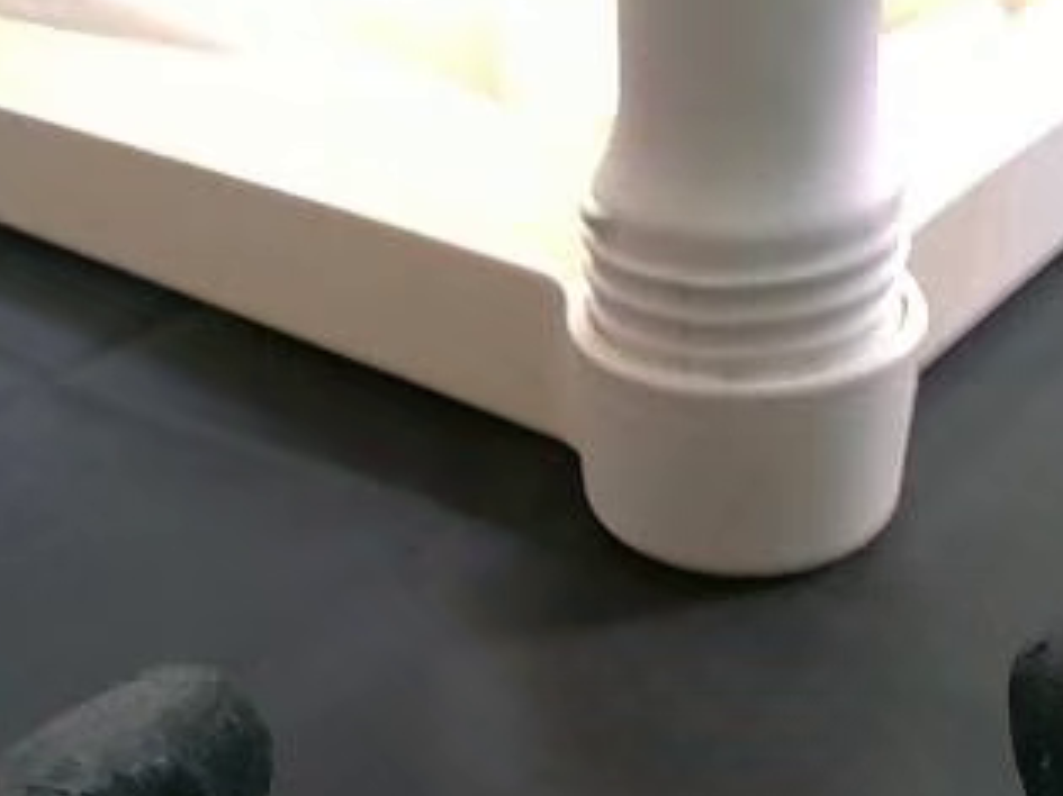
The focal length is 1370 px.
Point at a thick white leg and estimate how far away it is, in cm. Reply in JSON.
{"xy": [747, 325], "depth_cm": 20.2}
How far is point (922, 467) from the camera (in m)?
0.26
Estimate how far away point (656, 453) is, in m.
0.22
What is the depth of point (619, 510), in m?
0.23
